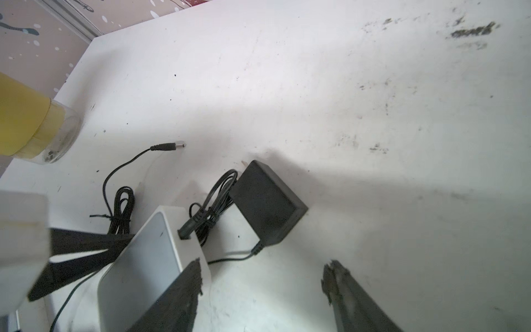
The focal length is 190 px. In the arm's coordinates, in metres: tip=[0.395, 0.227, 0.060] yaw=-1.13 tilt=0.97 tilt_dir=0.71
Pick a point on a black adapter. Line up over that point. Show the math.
Black adapter: pixel (270, 205)
Going straight down, the gripper lands at: (287, 266)
Gap right in the picture ≈ -0.003 m
Gap up in the picture ≈ 0.036 m
Picture right, in the arm's axes = (cos(yaw), sin(yaw)) = (cos(-1.13), sin(-1.13)) = (0.427, -0.904)
Picture up, in the arm's axes = (-sin(yaw), cos(yaw)) = (0.904, 0.427)
Move = gap right * picture right + gap up * picture up = -0.003 * (0.427, -0.904) + 0.036 * (0.904, 0.427) = (0.031, 0.018) m
Target = tip + move = (0.395, 0.227) + (0.031, 0.018) = (0.426, 0.245) m
Length of the move = sqrt(0.031^2 + 0.018^2) = 0.036 m
Lined up to begin with (within 0.02 m)? 0.036 >= 0.02, so no
